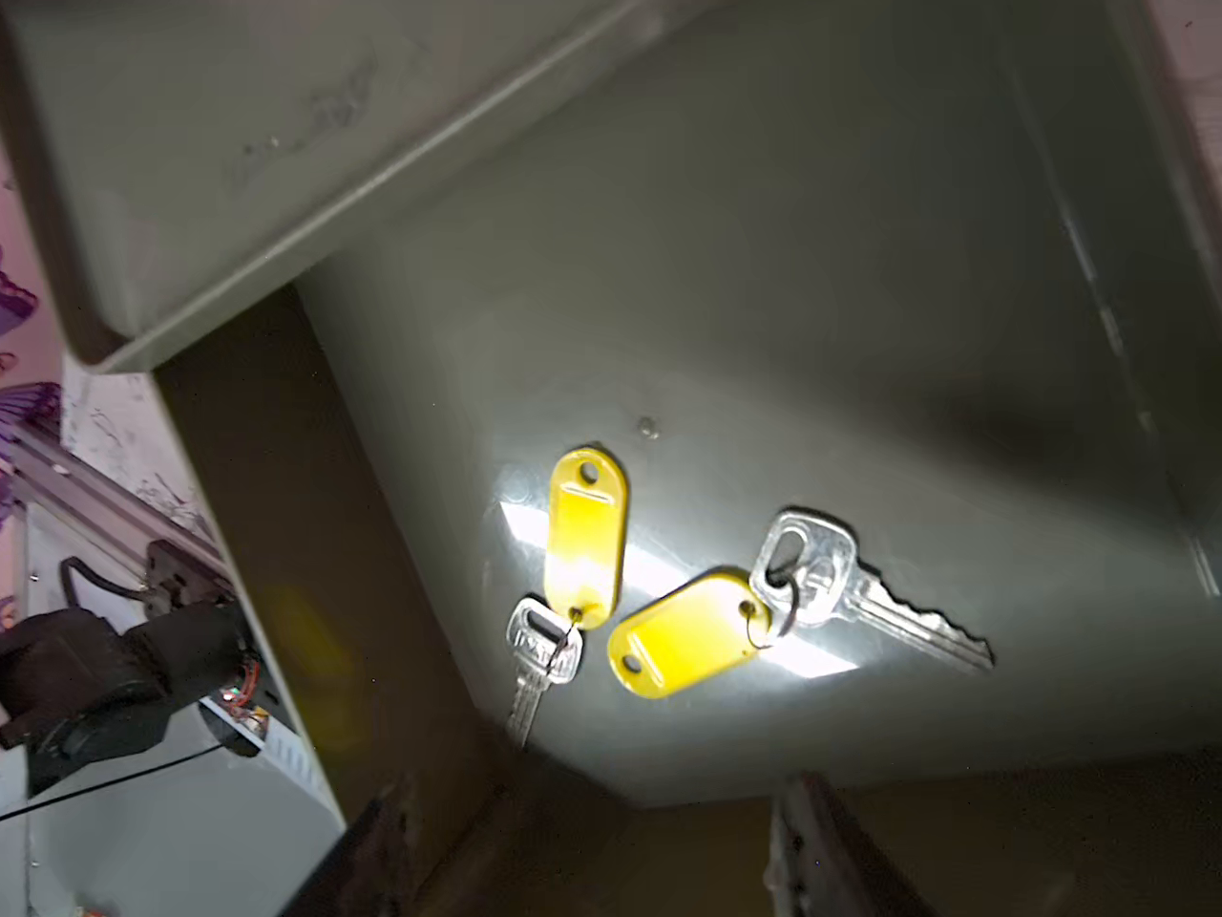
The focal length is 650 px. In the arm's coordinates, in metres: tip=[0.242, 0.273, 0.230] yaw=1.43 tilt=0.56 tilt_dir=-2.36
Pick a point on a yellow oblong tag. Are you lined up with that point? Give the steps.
Yellow oblong tag: at (688, 636)
Where the gripper would land: (738, 621)
Gap right in the image ≈ -0.013 m
Gap up in the image ≈ -0.007 m
Image right, in the arm's axes = (cos(yaw), sin(yaw)) = (cos(1.43), sin(1.43)) = (0.140, 0.990)
Image up, in the arm's axes = (-sin(yaw), cos(yaw)) = (-0.990, 0.140)
Move = gap right × image right + gap up × image up = -0.013 × (0.140, 0.990) + (-0.007) × (-0.990, 0.140) = (0.005, -0.014) m
New position = tip + move = (0.242, 0.273) + (0.005, -0.014) = (0.247, 0.259) m
Length of the move = √(0.005² + (-0.014)²) = 0.015 m
Lined up (within 0.02 m)? 0.015 < 0.02, so yes
